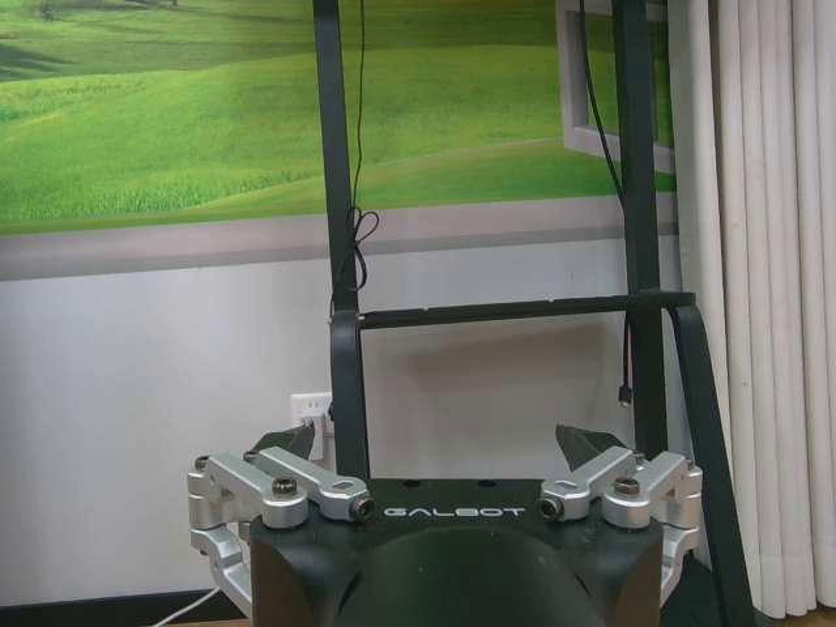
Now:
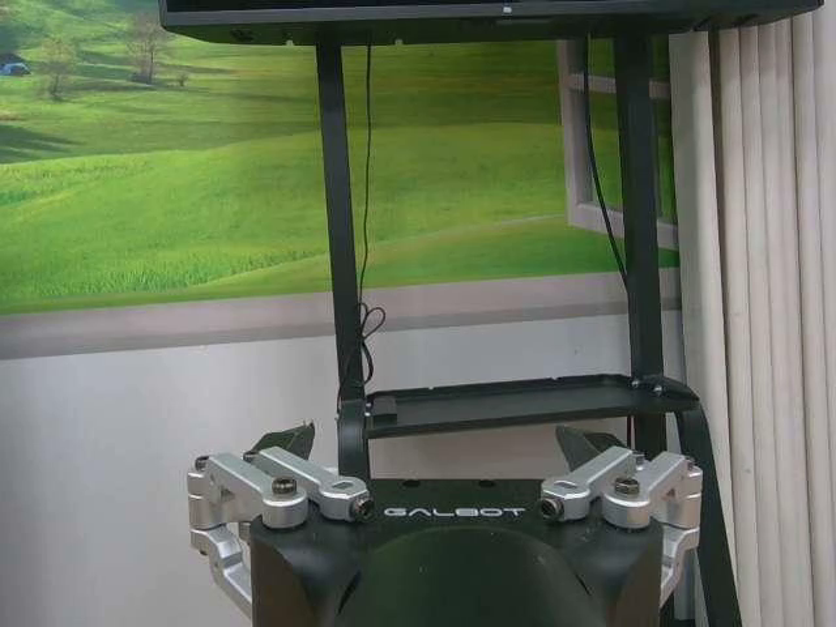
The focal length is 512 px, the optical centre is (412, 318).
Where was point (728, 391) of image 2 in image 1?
[725, 306]
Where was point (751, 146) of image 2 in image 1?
[749, 57]
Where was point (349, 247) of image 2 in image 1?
[343, 156]
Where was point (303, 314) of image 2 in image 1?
[298, 236]
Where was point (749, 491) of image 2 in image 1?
[746, 407]
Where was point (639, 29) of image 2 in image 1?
out of view
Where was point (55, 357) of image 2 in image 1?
[46, 279]
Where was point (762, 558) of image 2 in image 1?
[759, 474]
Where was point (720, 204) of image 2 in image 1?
[717, 118]
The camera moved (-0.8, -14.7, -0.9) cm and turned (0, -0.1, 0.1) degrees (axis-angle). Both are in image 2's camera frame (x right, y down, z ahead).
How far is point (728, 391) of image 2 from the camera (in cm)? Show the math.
Match in image 1: (725, 306)
Lens distortion: small
Without the rotation = (725, 306) rotated by (0, 0.1, -0.1) degrees = (726, 305)
Disparity in y = 305 − 391 = -86 px
Pixels from centre = 305 − 318 = -13 px
Depth = (focal length × move down − pixels from centre × move ahead) / disparity = (512 × (-14.7) − (-13) × (-0.9)) / (-86) = (-7526.4 − 11.7) / (-86) = -7538.1 / (-86) = 87.7 cm
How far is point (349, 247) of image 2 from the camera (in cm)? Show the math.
Match in image 1: (343, 156)
Lens distortion: small
Without the rotation = (343, 156) rotated by (0, 0.1, -0.1) degrees = (344, 156)
Disparity in y = 156 − 247 = -91 px
Pixels from centre = 156 − 318 = -162 px
Depth = (focal length × move down − pixels from centre × move ahead) / disparity = (512 × (-14.7) − (-162) × (-0.9)) / (-91) = (-7526.4 − 145.8) / (-91) = -7672.2 / (-91) = 84.3 cm
